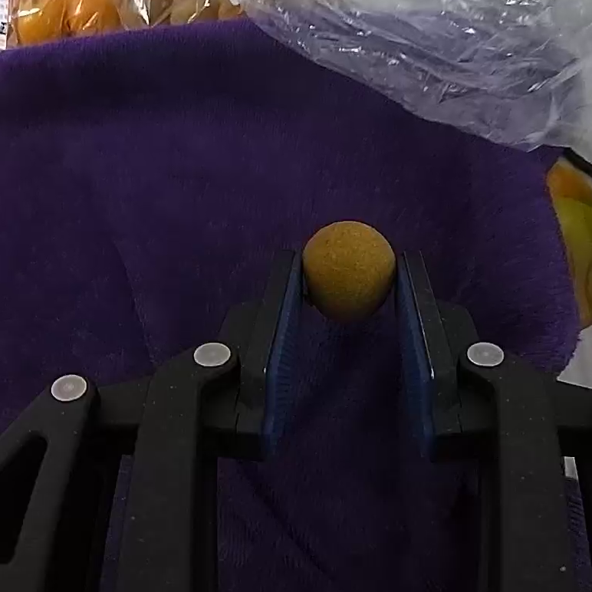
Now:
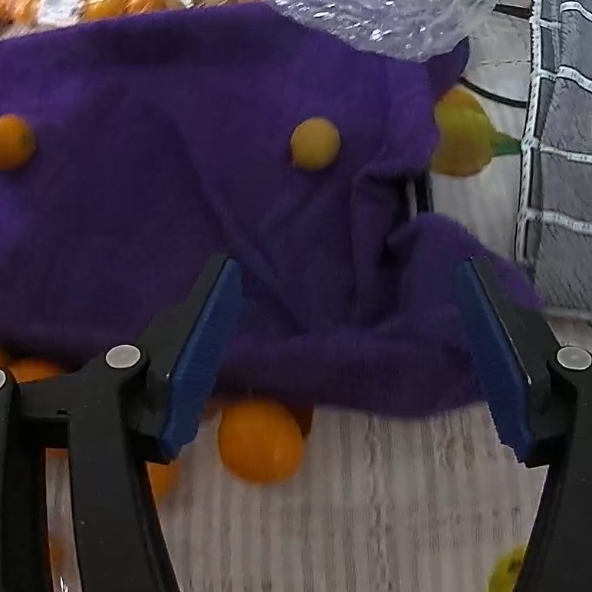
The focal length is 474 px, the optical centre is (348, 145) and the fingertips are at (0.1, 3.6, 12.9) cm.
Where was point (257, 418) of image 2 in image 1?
out of view
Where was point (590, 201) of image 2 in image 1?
out of view
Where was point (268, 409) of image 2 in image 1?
out of view
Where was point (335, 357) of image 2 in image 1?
out of view
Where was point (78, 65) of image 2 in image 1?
out of view
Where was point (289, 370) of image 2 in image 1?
out of view
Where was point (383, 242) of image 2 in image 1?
[458, 490]
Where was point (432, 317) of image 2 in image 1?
out of view
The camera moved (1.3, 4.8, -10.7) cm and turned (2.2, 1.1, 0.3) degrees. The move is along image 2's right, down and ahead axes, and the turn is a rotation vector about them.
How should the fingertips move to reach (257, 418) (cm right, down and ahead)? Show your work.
Same point in image 1: out of view, so can't triangulate
Depth ≈ 14.3 cm
Right of the camera ≈ -3.2 cm
Down from the camera ≈ 9.5 cm
From the fingertips = (right, down, depth) - fingertips = (-3.2, 9.5, 14.3) - (0.1, 3.6, 12.9) = (-3.3, 5.9, 1.4) cm
Would the fingertips close on that exact spot? no
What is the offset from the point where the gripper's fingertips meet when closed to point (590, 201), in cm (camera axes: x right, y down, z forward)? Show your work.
Same point in image 1: out of view, so can't triangulate
Depth ≈ 19.5 cm
Right of the camera ≈ 11.0 cm
Down from the camera ≈ 2.6 cm
From the fingertips = (right, down, depth) - fingertips = (11.0, 2.6, 19.5) - (0.1, 3.6, 12.9) = (10.9, -1.0, 6.6) cm
Would the fingertips close on that exact spot? no
